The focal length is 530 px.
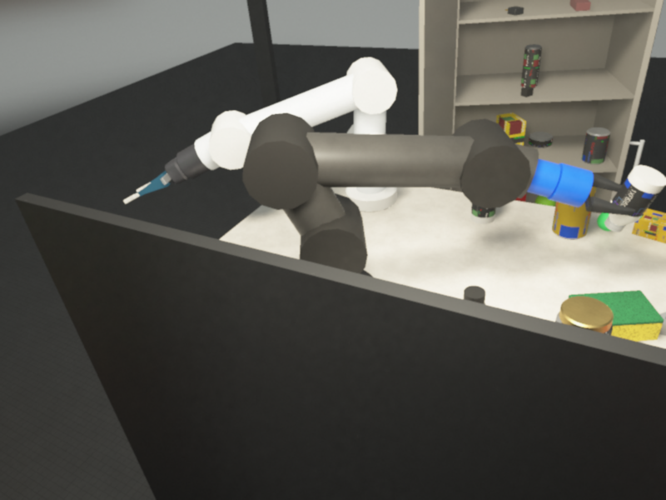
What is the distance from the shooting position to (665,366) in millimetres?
402

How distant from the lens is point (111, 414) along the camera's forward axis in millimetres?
1750

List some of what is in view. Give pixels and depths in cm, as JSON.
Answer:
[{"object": "bottle", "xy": [636, 196], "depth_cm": 81.3}]

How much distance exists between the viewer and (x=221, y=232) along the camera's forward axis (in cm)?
267.9

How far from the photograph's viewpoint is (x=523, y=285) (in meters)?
0.94

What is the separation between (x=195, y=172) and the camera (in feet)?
3.65

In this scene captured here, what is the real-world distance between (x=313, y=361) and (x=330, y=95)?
63.2 cm

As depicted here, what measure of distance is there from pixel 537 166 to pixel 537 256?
23.8 cm

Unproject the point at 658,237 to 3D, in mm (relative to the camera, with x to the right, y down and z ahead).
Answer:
(622, -23, 1011)

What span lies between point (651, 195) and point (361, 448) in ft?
1.89

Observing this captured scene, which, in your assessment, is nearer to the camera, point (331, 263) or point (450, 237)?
point (331, 263)

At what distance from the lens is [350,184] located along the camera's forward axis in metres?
0.80

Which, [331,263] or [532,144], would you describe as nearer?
[331,263]

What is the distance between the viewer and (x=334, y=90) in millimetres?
1067

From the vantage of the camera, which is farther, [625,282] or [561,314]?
[625,282]

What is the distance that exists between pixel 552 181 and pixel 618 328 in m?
0.24

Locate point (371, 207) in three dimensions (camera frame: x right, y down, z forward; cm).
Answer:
(8.7, -9.5, 119.3)

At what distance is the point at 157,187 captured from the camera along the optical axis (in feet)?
3.65
